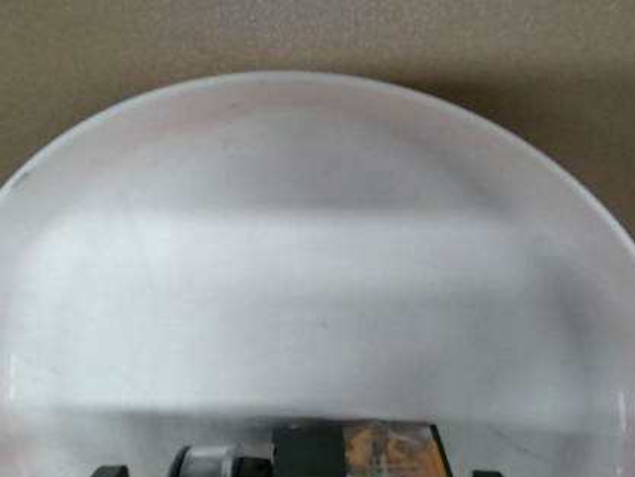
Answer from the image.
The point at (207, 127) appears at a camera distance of 135 millimetres.
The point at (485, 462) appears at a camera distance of 155 millimetres.
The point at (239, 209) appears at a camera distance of 144 millimetres.
